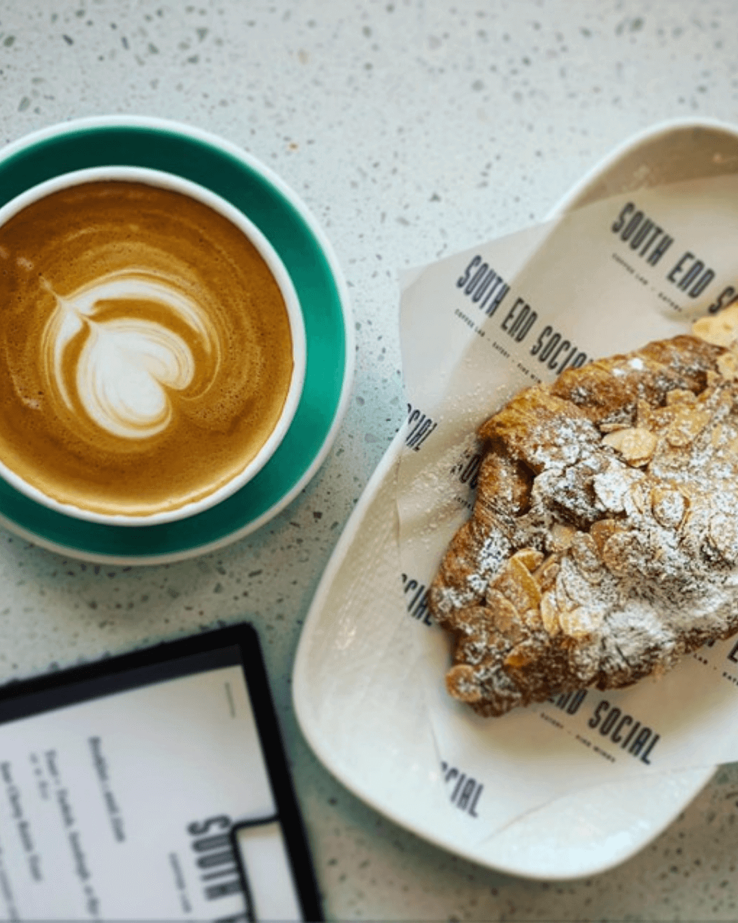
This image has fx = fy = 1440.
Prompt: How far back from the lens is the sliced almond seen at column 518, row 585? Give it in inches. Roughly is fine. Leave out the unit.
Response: 16

